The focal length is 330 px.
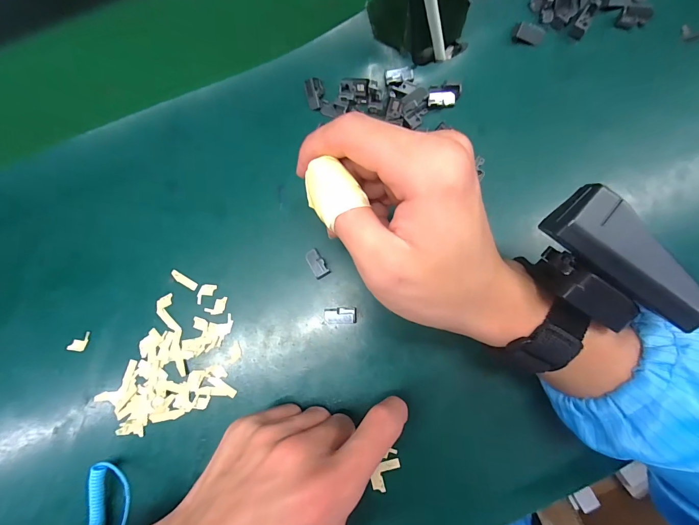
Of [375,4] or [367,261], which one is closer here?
[367,261]

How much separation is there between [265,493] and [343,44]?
0.935 feet

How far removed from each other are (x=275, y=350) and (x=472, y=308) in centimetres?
13.8

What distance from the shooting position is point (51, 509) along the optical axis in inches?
8.87

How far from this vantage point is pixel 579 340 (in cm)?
15.6

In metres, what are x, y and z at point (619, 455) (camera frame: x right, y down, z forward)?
(0.130, 0.093, 0.160)

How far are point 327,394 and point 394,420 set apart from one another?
0.062 m

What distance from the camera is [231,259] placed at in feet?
0.802

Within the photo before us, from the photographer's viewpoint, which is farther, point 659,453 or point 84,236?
point 84,236

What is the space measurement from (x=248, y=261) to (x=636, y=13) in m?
0.341

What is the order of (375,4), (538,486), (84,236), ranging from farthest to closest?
(84,236) > (375,4) > (538,486)

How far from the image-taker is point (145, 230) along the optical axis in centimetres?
25.2

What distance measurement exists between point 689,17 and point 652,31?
0.029 meters

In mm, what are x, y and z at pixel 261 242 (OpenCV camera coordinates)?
(-65, -15, 246)

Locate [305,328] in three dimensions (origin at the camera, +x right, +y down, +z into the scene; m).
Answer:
(-0.031, 0.046, 0.233)

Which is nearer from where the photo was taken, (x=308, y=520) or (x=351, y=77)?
(x=308, y=520)

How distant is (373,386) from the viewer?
22.3cm

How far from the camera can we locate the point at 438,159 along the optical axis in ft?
0.414

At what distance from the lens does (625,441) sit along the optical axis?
15.7 centimetres

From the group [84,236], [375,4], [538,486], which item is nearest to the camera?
[538,486]

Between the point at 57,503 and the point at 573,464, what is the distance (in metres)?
0.339

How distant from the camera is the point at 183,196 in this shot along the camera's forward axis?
0.252 meters

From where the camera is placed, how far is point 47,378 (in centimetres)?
23.7
